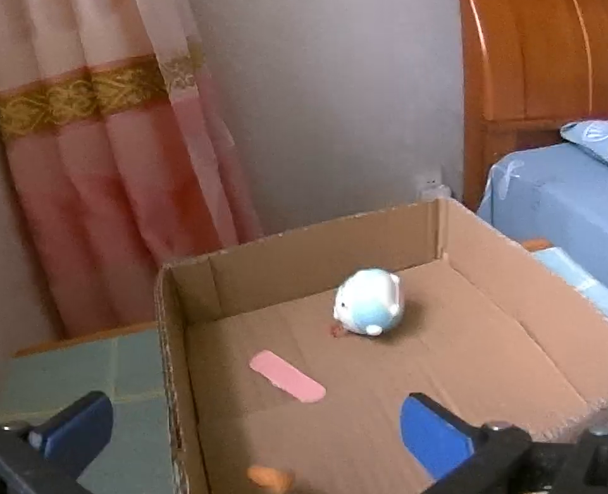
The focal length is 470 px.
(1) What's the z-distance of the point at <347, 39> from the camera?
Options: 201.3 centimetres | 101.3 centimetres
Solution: 101.3 centimetres
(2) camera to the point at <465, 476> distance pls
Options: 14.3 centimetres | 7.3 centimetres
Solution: 7.3 centimetres
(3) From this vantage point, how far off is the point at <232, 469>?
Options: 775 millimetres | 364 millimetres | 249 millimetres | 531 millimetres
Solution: 249 millimetres
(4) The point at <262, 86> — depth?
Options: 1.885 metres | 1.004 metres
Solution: 1.004 metres
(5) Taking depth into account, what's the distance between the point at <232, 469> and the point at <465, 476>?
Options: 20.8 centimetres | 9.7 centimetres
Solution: 20.8 centimetres
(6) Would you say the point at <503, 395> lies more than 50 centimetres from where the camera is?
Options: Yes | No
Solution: No
